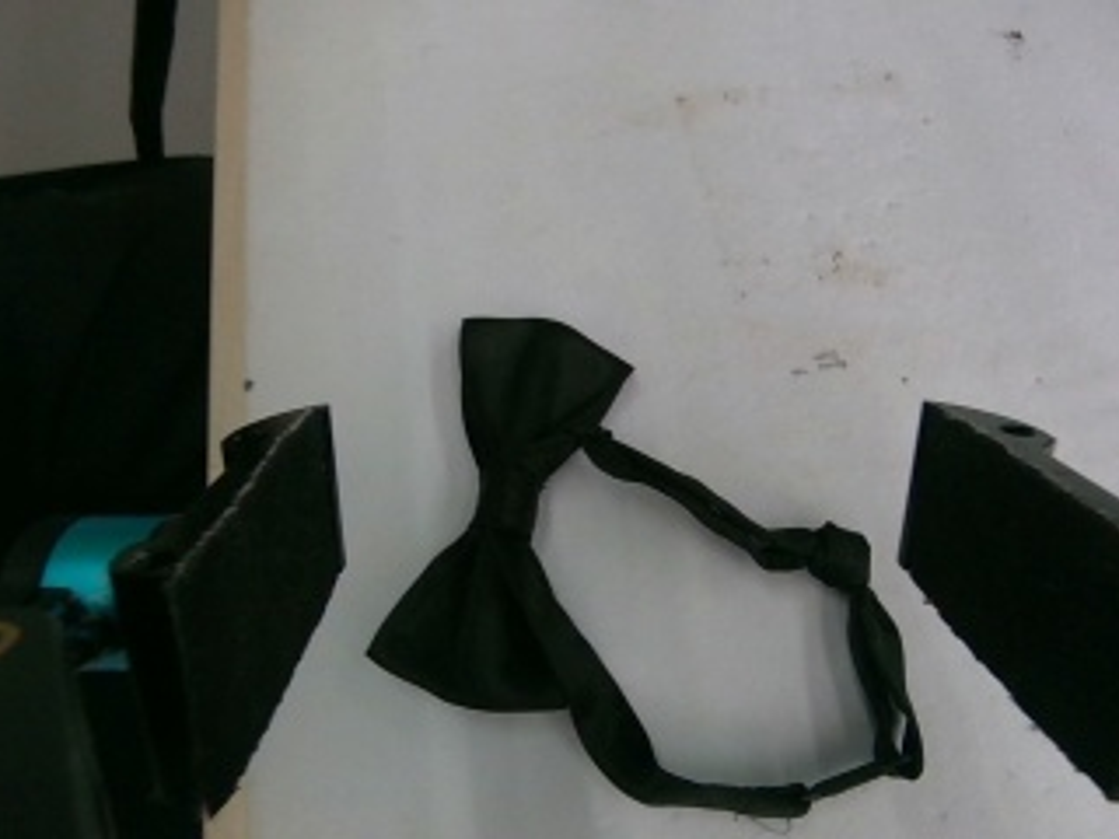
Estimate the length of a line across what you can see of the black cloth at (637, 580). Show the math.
Physical span ~ 11.3 cm
Endpoints: (480, 499), (915, 723)
Span in pixels = sqrt((915 - 480)**2 + (723 - 499)**2) = 489 px
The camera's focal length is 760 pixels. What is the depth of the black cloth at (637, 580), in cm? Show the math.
Distance from the camera = focal length * physical span / span in pixels = 760 * 11.3 / 489 = 17.6 cm
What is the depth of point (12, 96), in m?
1.00
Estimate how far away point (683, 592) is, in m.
0.19
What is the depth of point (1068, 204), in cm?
23.4
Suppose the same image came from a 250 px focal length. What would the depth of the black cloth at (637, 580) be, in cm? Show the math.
Distance from the camera = focal length * physical span / span in pixels = 250 * 11.3 / 489 = 5.8 cm
